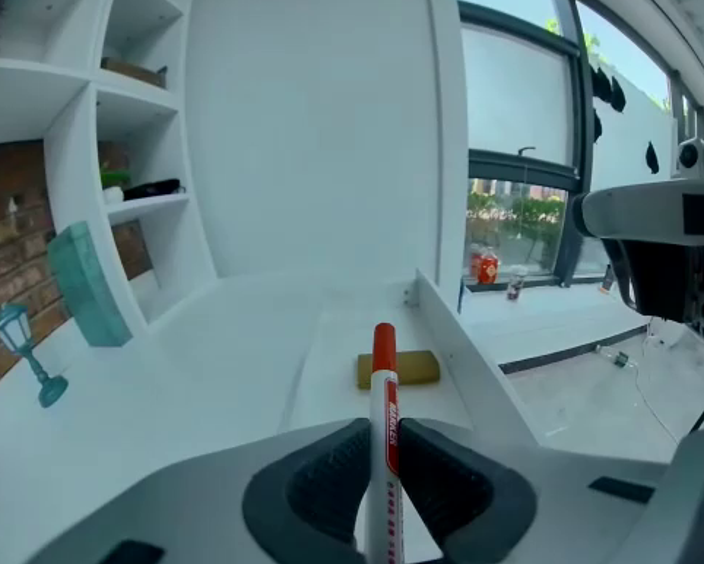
**Compute the depth of pixel 205,168 in camera coordinates. Use centimetres. Answer in JSON.**
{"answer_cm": 62.4}

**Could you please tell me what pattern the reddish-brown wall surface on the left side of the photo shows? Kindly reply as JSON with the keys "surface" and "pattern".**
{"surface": "reddish-brown wall", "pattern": "brick"}

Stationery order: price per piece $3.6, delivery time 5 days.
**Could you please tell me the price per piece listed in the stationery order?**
The listed price per piece is $3.6.

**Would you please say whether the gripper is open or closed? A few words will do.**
Closed around a marker

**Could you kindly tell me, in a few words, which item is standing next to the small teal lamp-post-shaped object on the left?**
A teal box-like block

